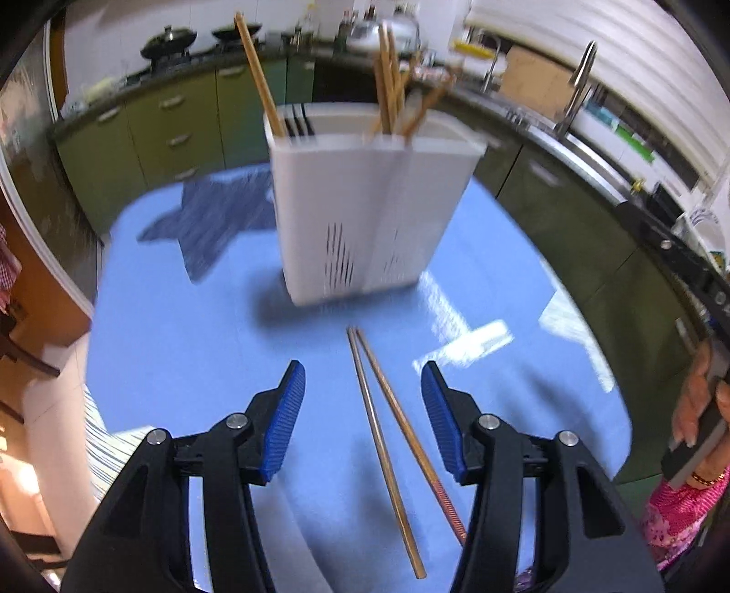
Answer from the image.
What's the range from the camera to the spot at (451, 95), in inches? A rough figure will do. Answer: 25 inches.
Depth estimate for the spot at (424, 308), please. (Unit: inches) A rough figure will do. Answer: 11 inches from the camera.
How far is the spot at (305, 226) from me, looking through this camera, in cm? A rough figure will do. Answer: It's roughly 17 centimeters from the lens.
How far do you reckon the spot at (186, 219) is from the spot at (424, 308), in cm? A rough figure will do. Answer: Somewhere around 31 centimeters.
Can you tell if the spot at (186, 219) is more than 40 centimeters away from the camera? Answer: No
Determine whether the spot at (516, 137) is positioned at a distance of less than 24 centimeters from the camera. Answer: No
